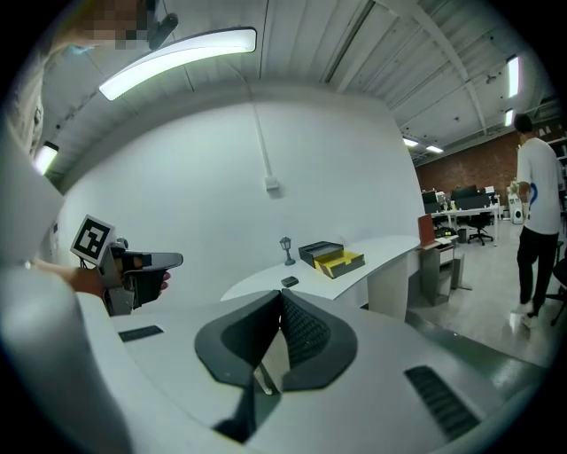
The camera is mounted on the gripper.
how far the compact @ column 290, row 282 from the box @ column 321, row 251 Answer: around 0.307 metres
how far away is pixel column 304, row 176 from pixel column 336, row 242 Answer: around 0.588 metres
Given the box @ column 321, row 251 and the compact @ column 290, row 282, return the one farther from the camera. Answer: the box
